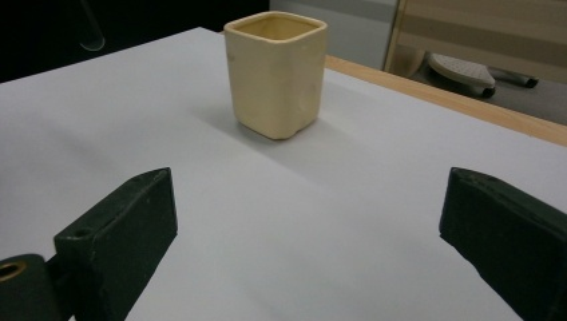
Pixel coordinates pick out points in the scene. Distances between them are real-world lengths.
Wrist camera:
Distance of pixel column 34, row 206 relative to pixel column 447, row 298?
about 33.2 centimetres
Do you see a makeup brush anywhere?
no
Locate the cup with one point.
column 278, row 74
